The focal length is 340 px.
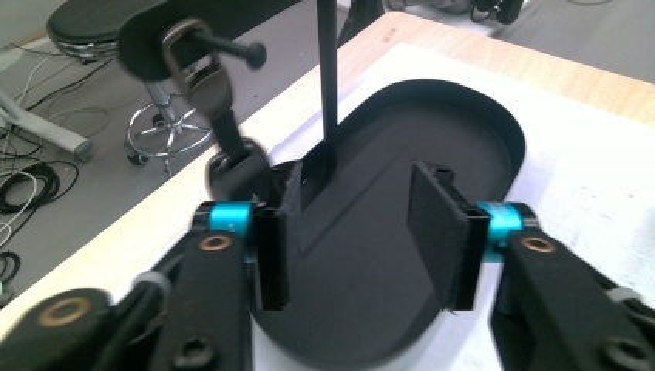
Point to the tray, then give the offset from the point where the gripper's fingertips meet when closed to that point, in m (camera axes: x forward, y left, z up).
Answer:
[464,132], offset (0.229, -0.130, 0.062)

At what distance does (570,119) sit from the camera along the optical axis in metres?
0.351

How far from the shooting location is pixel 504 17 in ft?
5.406

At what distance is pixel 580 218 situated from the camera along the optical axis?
27.8 centimetres

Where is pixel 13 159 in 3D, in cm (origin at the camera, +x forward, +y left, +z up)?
(122.4, 115.6, 9.5)

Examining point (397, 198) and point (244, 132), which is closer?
point (397, 198)

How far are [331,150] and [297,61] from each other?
1.395 meters

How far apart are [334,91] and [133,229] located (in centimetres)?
22.1

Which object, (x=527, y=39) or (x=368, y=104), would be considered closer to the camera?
(x=368, y=104)

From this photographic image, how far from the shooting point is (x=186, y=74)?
0.131 meters

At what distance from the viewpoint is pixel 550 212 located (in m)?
0.283

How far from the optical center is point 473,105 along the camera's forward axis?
34.1 cm

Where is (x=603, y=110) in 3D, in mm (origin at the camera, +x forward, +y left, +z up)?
(358, -297, 81)

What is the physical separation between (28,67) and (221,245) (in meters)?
2.174

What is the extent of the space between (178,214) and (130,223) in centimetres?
4.5

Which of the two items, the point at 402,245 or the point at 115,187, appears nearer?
the point at 402,245

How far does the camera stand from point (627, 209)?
0.282m

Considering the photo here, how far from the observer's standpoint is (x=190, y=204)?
1.042 feet
